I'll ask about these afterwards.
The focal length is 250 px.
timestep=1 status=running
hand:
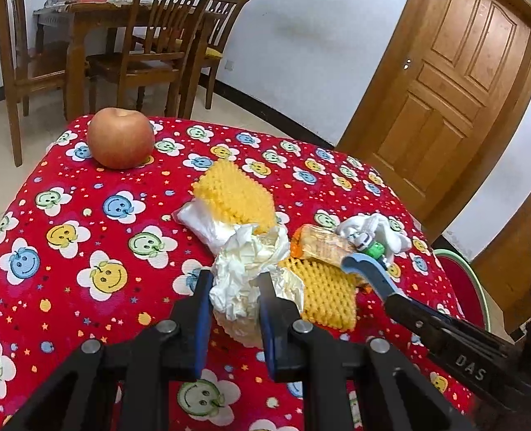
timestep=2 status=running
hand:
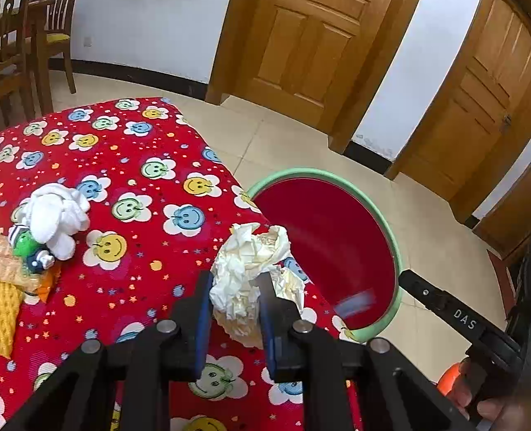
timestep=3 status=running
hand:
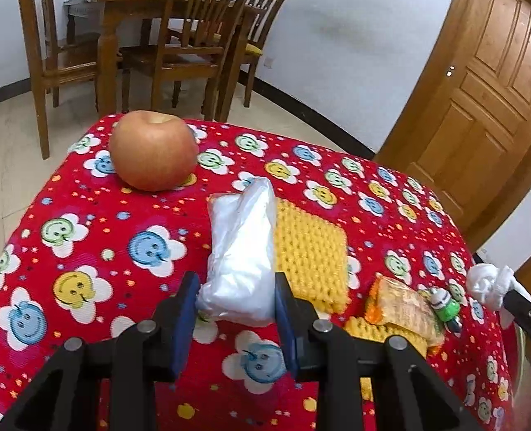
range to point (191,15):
72 centimeters
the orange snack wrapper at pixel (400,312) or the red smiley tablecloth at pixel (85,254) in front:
the red smiley tablecloth
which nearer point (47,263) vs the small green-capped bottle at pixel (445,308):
point (47,263)
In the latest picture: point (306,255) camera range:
17 centimeters
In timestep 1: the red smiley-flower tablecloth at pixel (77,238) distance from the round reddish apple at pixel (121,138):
11 centimeters
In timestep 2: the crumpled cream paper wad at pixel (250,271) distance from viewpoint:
11 centimeters
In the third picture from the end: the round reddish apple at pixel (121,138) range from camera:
21 centimeters
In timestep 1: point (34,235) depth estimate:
14 centimeters
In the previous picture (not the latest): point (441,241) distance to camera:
140 centimeters
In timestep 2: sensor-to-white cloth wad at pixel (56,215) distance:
12 centimeters
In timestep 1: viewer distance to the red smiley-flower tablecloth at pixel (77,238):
16 centimeters
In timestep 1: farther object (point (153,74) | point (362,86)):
point (362,86)
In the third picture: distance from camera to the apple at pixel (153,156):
17 centimeters
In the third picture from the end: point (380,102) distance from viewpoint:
154 centimeters
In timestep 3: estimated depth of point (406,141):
154 centimeters
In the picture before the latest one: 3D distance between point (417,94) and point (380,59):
32 centimeters
